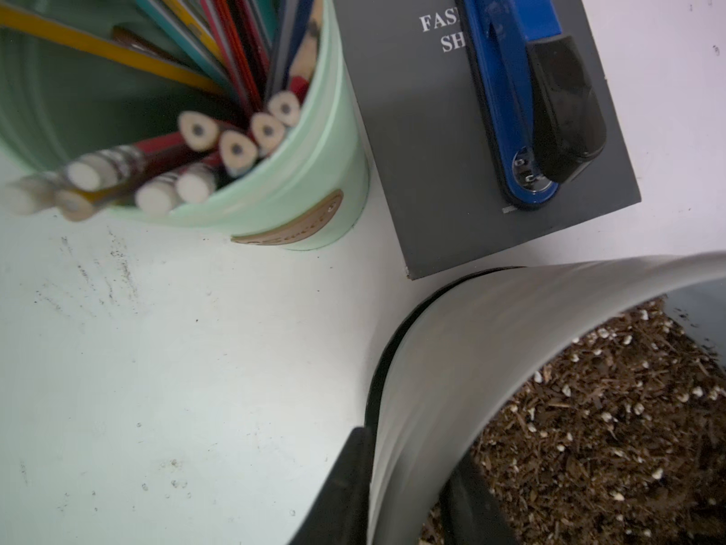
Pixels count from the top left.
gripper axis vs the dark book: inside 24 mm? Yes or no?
No
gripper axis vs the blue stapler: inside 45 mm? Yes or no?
No
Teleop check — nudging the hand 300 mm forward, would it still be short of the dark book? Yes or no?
No
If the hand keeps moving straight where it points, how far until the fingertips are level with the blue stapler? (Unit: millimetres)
128 mm
